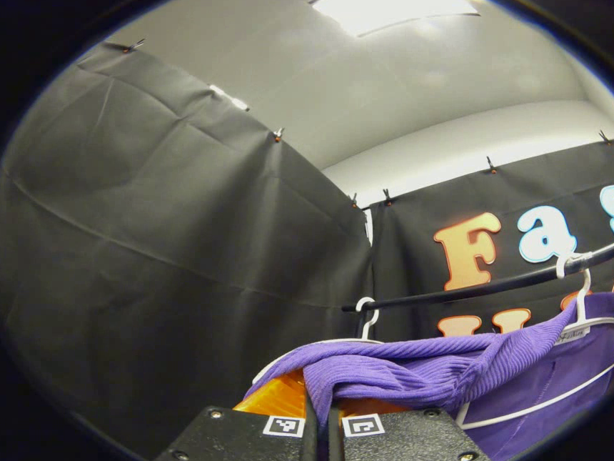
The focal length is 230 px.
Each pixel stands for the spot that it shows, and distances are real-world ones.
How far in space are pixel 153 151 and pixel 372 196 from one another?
45.29 inches

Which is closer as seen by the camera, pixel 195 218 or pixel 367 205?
pixel 195 218

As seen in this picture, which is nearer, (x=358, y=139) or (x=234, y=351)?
(x=234, y=351)

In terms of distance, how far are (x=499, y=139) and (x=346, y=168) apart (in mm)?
1738

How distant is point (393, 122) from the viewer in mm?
1946

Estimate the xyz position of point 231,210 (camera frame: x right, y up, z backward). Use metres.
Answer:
(-0.198, 0.061, -0.574)

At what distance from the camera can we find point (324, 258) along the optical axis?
82.2 cm

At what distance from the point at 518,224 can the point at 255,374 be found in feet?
3.168

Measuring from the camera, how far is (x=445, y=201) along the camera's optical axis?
86.1cm

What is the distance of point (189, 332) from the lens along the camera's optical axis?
0.370 m

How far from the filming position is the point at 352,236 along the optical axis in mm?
1062

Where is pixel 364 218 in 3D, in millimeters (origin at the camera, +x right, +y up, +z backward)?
(325, 81, -1265)

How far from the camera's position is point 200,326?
0.396m

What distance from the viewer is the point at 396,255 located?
0.968 metres

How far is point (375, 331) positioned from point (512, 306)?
56.6 cm

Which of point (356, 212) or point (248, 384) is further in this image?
point (356, 212)

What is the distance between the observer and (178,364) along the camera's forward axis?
316mm

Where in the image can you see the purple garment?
(413,374)

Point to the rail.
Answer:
[514, 281]
